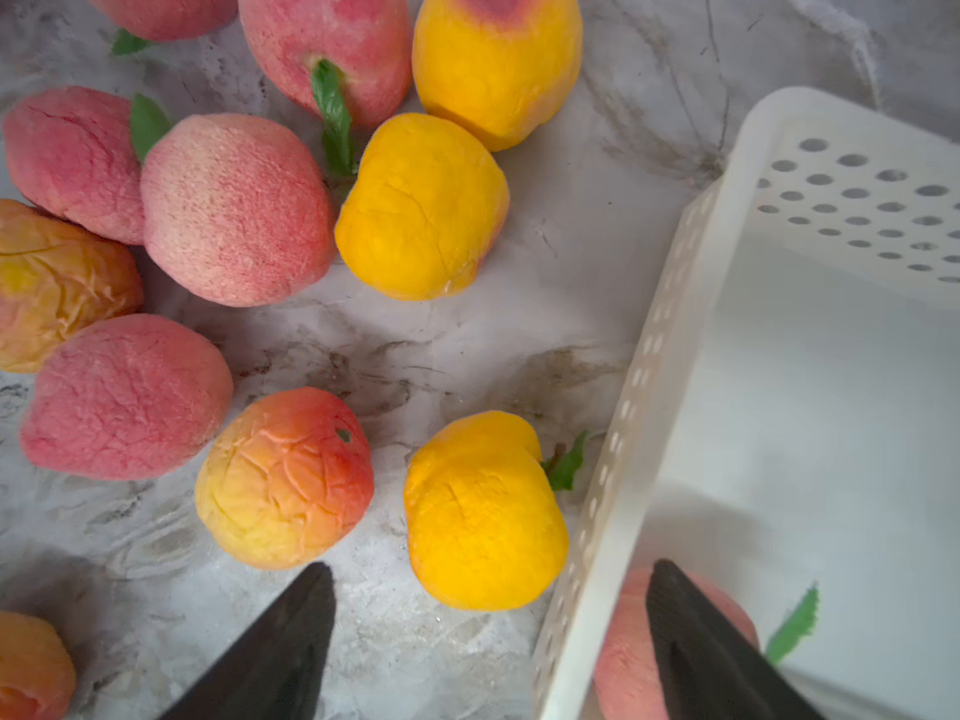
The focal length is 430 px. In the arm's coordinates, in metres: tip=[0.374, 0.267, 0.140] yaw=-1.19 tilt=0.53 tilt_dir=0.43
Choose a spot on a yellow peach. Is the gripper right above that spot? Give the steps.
Yellow peach: pixel (484, 511)
Going straight down, the gripper lands at: (498, 508)
Gap right in the picture ≈ -0.005 m
Gap up in the picture ≈ -0.001 m
Picture right, in the arm's axes = (cos(yaw), sin(yaw)) = (cos(-1.19), sin(-1.19)) = (0.372, -0.928)
Picture up, in the arm's axes = (-sin(yaw), cos(yaw)) = (0.928, 0.372)
Move = gap right × picture right + gap up × picture up = -0.005 × (0.372, -0.928) + (-0.001) × (0.928, 0.372) = (-0.003, 0.004) m
Goal = tip + move = (0.374, 0.267) + (-0.003, 0.004) = (0.371, 0.271) m
Distance to move = √((-0.003)² + 0.004²) = 0.005 m
Lined up (within 0.02 m)? 0.005 < 0.02, so yes
